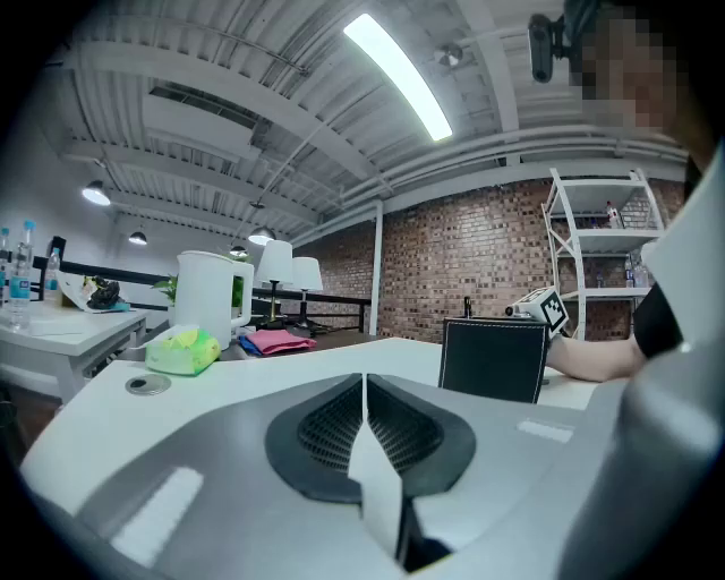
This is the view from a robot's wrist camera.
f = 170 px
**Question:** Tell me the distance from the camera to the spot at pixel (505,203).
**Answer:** Approx. 6.0 feet

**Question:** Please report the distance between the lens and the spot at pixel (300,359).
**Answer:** Approx. 1.2 feet

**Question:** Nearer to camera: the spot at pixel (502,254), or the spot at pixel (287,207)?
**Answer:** The spot at pixel (502,254)

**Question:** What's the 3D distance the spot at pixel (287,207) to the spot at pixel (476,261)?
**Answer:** Approx. 12.2 feet

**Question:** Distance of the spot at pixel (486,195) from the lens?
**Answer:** Approx. 6.5 feet

